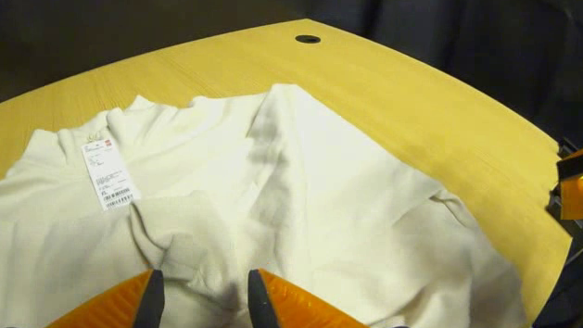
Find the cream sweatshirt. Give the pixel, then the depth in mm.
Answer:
(263,212), 209 mm

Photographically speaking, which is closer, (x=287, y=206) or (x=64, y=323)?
(x=64, y=323)

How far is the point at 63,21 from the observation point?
31.9cm

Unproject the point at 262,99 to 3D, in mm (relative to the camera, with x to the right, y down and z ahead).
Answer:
(-32, -86, 343)

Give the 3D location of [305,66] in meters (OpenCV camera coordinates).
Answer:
(0.029, -0.176, 0.457)

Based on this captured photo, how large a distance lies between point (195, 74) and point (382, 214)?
13.84 inches

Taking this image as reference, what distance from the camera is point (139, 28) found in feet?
1.380

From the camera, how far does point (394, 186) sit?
0.247m

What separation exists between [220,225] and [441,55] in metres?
0.823

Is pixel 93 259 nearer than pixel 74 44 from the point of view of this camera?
Yes

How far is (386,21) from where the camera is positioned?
60.2 centimetres

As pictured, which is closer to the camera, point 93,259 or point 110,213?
point 93,259

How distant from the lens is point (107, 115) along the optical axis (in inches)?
11.39

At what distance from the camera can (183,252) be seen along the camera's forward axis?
0.160 meters

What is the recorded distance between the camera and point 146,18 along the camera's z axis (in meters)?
0.411

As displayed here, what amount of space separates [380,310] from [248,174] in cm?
15.9

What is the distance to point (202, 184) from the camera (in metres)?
0.240

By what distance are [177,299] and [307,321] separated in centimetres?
8.9
